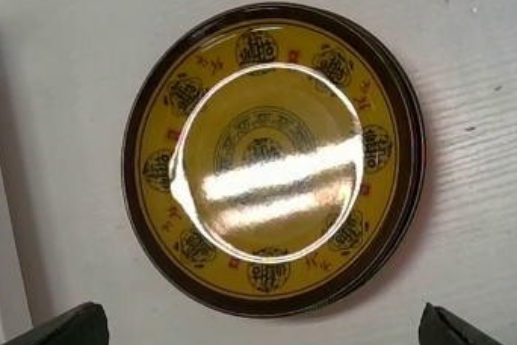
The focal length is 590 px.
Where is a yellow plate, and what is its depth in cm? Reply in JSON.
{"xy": [275, 144], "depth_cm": 29.7}
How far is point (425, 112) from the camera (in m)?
0.285
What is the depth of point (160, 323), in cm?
34.0
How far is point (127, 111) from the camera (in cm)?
34.7
